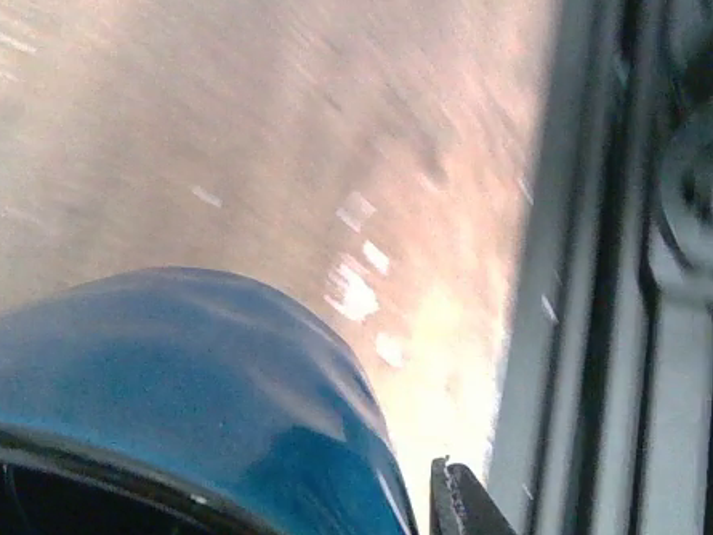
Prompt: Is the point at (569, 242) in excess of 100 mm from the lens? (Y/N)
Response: Y

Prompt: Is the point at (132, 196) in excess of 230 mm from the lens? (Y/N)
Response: Y

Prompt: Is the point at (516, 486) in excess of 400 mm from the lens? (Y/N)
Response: N

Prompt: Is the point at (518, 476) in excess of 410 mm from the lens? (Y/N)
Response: N

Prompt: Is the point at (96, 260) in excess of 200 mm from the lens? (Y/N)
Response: Y

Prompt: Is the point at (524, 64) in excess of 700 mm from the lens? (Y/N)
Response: N

